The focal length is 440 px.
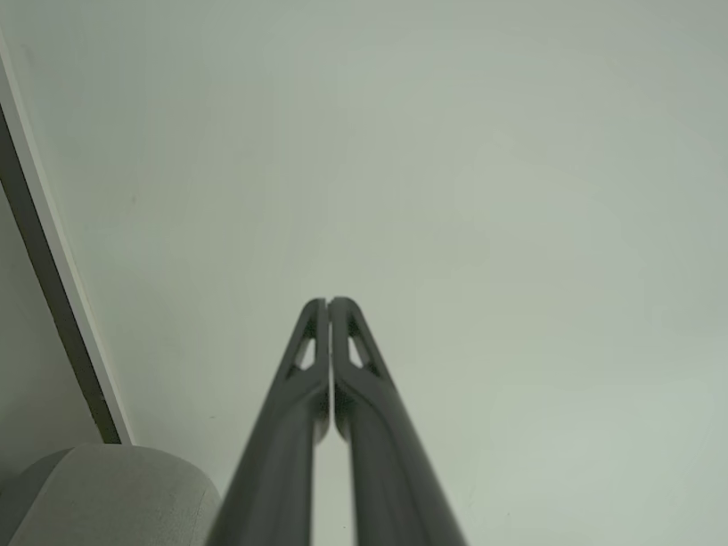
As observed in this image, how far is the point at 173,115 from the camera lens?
575mm

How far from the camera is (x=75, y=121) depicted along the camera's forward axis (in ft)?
1.871

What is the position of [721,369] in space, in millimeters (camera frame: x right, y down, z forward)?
(669, 181, 858)

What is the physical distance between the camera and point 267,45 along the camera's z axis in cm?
54.1

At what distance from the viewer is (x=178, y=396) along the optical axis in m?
0.847

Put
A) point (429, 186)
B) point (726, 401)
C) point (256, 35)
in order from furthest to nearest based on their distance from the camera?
point (726, 401)
point (429, 186)
point (256, 35)

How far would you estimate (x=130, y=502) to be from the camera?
56.1 cm

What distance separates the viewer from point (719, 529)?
3.779ft

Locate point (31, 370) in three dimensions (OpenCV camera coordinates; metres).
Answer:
(-0.561, 0.165, 0.675)

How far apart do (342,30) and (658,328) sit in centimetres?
72.2

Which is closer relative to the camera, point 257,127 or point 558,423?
point 257,127

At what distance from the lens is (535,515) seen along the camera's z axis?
3.561 ft

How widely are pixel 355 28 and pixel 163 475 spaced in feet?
2.211

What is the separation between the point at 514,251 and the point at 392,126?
281mm

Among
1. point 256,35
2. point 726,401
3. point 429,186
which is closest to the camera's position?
point 256,35

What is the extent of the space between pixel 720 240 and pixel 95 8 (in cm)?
95.5

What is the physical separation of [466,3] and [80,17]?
479 millimetres

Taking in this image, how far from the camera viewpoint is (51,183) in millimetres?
614

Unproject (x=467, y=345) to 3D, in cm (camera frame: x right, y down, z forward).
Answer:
(18.6, 13.0, 80.8)

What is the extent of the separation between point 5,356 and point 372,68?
69.7 cm

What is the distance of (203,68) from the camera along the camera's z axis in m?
0.548

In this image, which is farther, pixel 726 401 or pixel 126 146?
pixel 726 401
